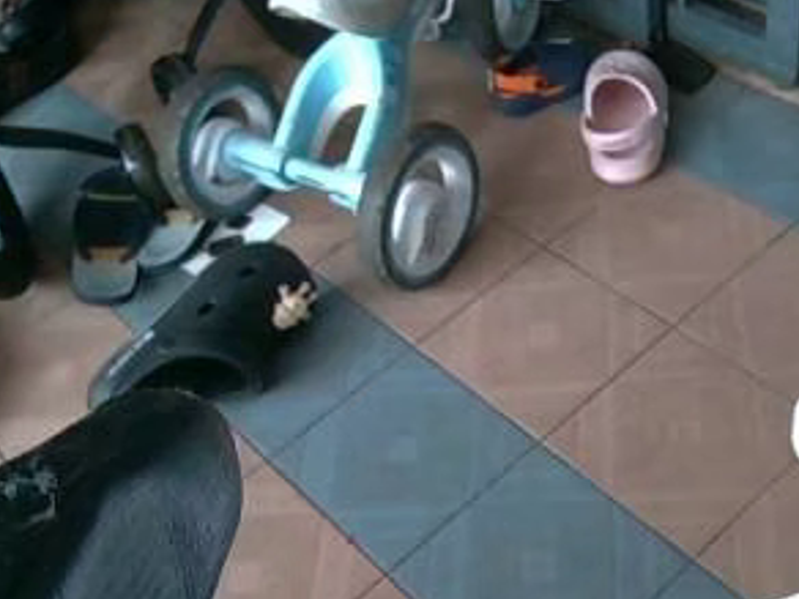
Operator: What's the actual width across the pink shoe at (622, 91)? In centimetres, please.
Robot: roughly 9.2 cm
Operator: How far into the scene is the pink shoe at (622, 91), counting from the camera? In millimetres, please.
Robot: roughly 1190 mm
